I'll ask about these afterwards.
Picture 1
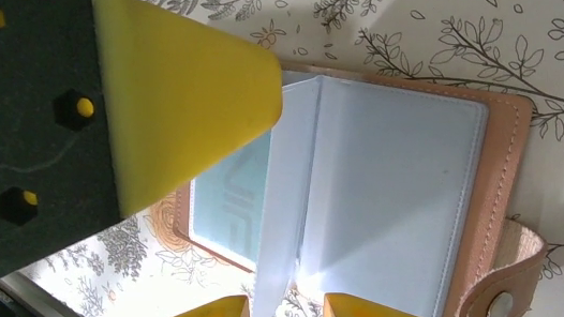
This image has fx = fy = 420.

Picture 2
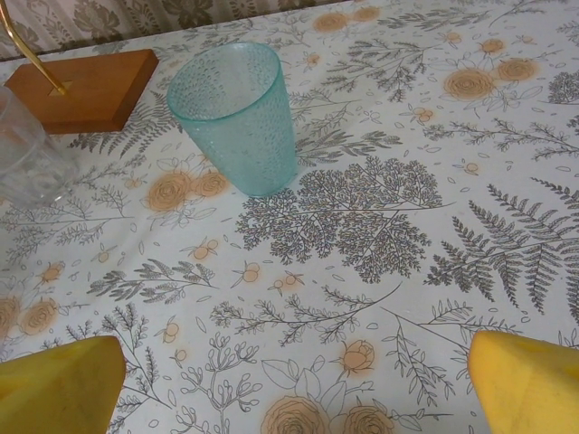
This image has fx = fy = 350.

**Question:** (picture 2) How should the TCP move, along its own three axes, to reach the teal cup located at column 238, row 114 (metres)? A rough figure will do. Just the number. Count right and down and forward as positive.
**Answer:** [-0.03, -0.04, 0.14]

